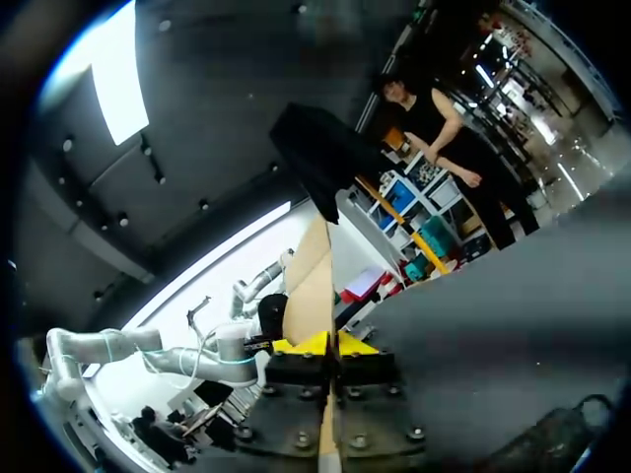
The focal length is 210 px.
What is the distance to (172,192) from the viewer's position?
2.182 meters

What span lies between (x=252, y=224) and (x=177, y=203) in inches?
50.76

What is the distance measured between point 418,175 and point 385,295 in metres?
2.176

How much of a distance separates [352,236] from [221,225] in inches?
95.46

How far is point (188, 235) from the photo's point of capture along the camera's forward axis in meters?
3.046

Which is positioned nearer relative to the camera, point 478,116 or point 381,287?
point 478,116

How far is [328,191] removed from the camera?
0.974 metres

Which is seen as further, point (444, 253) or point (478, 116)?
point (444, 253)

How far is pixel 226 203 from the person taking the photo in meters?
3.411

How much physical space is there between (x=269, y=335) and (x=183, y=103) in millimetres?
2463

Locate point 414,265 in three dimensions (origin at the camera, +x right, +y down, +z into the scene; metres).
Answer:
(1.183, 0.177, 2.721)

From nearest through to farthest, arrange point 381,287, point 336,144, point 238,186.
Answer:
point 336,144 < point 238,186 < point 381,287

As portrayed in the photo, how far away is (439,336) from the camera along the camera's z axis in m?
0.298

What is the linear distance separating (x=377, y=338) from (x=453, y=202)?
2.418m

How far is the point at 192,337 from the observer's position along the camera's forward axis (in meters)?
2.431

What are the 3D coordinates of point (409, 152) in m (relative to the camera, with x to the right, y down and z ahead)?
(1.047, -1.324, 2.344)

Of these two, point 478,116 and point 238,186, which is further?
point 238,186

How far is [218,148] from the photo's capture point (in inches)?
89.29

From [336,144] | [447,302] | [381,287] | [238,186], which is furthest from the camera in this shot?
[381,287]

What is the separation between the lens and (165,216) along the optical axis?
2.367 metres

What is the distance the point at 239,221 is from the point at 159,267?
174.2 centimetres

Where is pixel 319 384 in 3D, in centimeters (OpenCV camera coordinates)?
(-0.4, 5.1, 6.8)

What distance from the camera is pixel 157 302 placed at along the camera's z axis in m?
2.253
